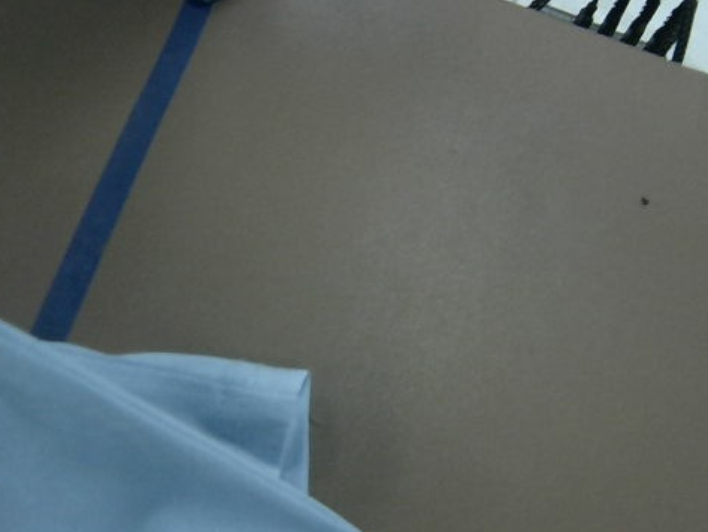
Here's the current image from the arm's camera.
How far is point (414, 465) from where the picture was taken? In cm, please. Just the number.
20.9
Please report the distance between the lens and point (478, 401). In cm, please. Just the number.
22.2
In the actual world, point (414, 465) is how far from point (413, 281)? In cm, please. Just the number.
5.9
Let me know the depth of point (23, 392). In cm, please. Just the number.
17.4
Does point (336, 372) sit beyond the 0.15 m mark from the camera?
Yes
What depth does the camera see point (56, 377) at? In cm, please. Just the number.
17.5
